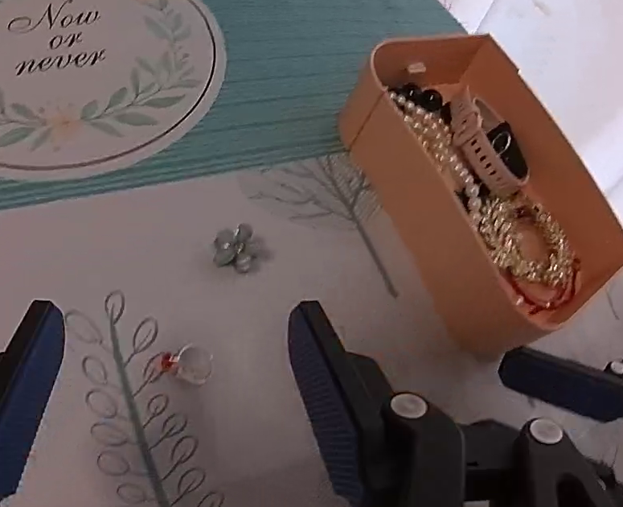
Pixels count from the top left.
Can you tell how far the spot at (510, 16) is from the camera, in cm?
43.5

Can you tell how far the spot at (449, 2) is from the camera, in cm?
58.4

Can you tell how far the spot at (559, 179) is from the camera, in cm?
29.5

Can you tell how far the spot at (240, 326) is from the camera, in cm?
20.8

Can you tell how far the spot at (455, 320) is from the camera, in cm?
23.9

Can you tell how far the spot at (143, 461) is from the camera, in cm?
17.0

